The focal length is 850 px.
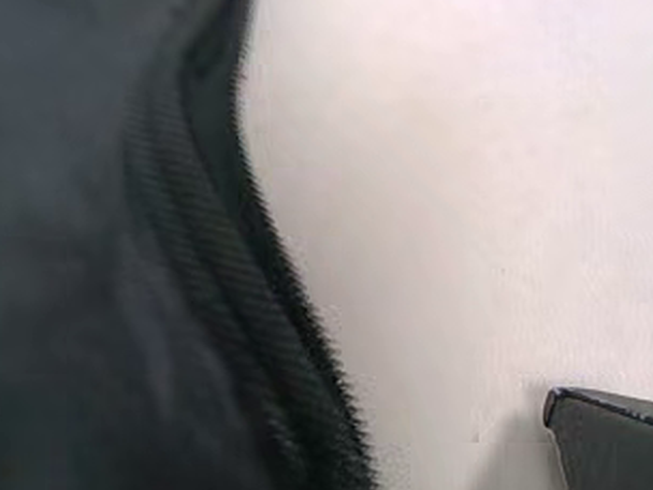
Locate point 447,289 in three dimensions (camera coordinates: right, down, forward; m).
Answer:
(0.017, 0.007, 0.126)

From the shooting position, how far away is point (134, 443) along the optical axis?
105 mm

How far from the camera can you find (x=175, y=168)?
0.123m

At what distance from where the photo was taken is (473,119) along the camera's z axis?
0.469ft

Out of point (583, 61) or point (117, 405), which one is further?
point (583, 61)

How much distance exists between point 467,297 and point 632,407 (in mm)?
34

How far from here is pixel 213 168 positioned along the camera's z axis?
122mm

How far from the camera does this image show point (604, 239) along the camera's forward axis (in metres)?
0.128

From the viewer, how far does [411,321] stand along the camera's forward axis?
0.123 m

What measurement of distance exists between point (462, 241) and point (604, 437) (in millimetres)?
43

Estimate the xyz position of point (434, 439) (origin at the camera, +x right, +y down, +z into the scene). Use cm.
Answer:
(1.4, 2.6, 11.3)

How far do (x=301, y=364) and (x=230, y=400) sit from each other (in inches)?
0.40

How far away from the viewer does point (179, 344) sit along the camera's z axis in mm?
111

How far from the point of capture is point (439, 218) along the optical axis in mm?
133

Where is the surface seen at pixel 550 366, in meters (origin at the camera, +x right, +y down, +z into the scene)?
(0.030, 0.017, 0.118)

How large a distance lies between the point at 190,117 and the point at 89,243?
0.96 inches

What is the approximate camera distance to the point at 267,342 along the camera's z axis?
0.108 metres

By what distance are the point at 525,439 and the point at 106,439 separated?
54 millimetres

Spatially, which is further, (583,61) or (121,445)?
(583,61)
